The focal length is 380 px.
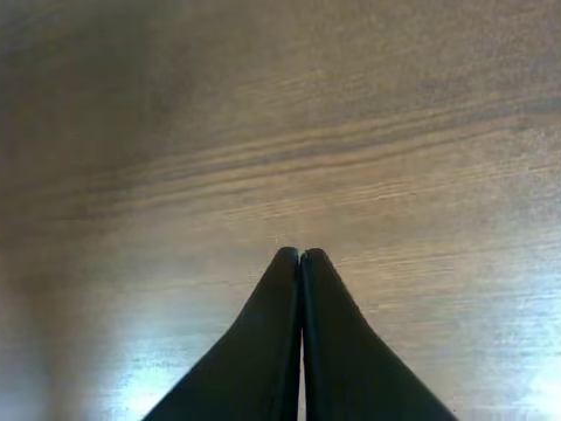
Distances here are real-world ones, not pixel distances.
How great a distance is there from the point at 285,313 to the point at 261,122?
0.241m

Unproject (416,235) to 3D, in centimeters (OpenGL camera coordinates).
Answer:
(9.5, -1.7, -25.8)

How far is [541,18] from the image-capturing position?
0.758 feet

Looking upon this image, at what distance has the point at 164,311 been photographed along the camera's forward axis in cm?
32.4

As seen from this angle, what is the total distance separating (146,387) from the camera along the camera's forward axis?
0.331m

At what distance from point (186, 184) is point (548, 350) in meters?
0.286

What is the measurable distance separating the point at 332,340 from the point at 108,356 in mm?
340

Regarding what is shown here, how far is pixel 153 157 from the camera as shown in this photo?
0.326 m

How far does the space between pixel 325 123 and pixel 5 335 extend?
0.369 meters

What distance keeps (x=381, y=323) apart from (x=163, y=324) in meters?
0.181

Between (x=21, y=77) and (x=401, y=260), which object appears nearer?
(x=401, y=260)

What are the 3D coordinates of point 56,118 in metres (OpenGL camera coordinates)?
(-0.207, 0.085, -0.360)

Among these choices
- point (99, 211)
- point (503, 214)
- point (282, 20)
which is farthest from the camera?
point (99, 211)

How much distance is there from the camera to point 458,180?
0.249 m

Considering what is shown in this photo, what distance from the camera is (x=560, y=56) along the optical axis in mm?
228

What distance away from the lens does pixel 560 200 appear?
0.229 meters

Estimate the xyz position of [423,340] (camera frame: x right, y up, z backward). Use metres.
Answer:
(0.100, -0.091, -0.258)

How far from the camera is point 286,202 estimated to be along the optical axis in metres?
0.288

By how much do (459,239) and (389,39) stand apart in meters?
0.148

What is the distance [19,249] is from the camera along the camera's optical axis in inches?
14.78

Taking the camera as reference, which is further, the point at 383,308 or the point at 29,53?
the point at 29,53

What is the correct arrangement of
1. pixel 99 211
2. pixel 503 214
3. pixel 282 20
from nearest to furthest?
pixel 503 214, pixel 282 20, pixel 99 211
